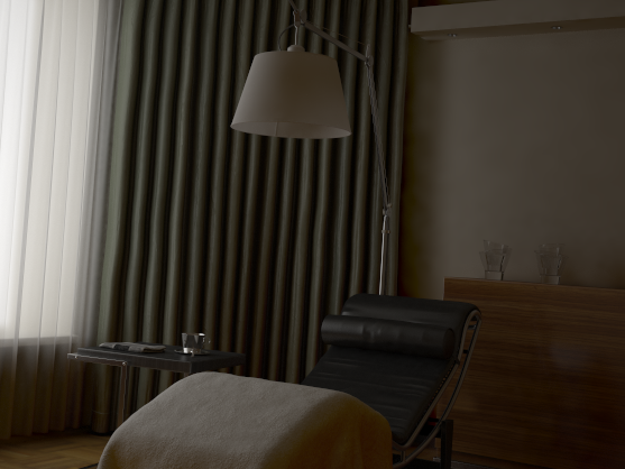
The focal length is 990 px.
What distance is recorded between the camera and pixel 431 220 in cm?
539

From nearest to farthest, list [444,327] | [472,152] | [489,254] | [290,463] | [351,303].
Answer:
[290,463]
[444,327]
[351,303]
[489,254]
[472,152]

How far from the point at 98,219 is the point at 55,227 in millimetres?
291

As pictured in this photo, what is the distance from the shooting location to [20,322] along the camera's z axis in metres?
4.50

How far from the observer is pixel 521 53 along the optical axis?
5.19m

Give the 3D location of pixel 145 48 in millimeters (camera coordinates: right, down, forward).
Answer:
(-841, -936, 4903)

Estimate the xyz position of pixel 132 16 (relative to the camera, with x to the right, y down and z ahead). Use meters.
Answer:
(-0.90, -1.09, 4.86)

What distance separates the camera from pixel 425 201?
5.41 meters

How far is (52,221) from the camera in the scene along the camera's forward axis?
463 cm

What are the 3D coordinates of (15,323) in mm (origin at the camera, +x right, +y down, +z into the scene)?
(-1342, 404, 4407)

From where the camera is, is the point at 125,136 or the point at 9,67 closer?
the point at 9,67

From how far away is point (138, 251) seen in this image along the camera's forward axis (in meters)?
4.87

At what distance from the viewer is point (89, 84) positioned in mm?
4744

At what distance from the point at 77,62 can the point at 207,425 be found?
7.59 feet

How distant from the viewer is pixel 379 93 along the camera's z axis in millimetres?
5252

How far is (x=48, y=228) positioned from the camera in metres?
4.61

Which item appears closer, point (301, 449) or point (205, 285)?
point (301, 449)

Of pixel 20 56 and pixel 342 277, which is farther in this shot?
pixel 342 277

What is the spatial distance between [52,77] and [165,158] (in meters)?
0.70

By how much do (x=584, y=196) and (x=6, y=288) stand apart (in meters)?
2.81

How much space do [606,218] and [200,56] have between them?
2.15 m

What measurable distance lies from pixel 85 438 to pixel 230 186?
4.68 feet

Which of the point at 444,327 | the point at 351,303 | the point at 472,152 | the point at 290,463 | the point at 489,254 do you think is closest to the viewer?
the point at 290,463
